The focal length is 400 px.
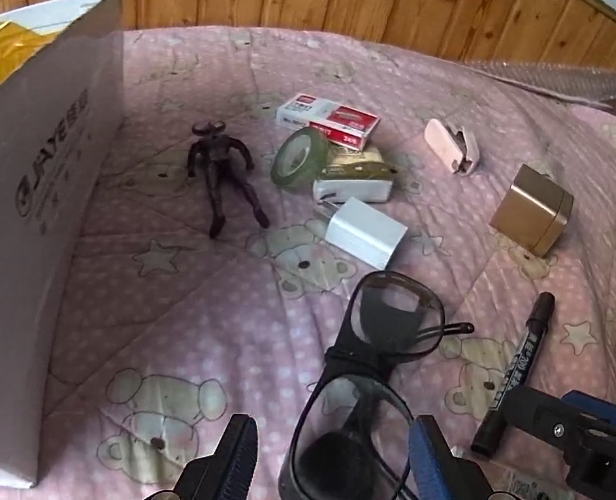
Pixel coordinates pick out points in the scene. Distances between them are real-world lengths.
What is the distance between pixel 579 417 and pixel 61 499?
0.715 ft

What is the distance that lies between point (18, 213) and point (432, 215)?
26.2 cm

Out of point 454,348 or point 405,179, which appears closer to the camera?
point 454,348

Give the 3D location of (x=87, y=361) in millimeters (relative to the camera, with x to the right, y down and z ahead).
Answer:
(-111, 51, 174)

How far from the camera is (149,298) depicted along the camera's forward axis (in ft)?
0.67

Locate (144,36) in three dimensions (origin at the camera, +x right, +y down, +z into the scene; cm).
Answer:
(-22.2, -30.1, 46.6)

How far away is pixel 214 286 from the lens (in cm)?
21.7

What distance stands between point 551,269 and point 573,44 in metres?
0.54

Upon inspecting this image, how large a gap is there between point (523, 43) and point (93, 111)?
638mm

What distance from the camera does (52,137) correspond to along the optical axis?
0.17 meters

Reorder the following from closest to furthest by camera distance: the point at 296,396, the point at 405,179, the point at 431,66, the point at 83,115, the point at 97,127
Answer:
the point at 296,396 < the point at 83,115 < the point at 97,127 < the point at 405,179 < the point at 431,66

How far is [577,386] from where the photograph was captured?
0.20 meters

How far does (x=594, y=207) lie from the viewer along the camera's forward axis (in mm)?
369

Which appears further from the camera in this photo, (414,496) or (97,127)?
(97,127)

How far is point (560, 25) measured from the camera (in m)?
0.51

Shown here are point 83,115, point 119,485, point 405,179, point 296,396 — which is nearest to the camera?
point 119,485

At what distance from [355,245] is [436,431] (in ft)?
0.50

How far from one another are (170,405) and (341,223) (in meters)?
0.14

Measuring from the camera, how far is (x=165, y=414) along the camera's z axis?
0.16 metres

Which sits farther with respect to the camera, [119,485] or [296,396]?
[296,396]

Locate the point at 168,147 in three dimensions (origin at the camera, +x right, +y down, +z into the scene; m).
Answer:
(-0.108, -0.083, 0.298)

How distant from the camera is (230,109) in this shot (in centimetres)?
34.7

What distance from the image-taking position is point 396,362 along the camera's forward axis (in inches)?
7.16
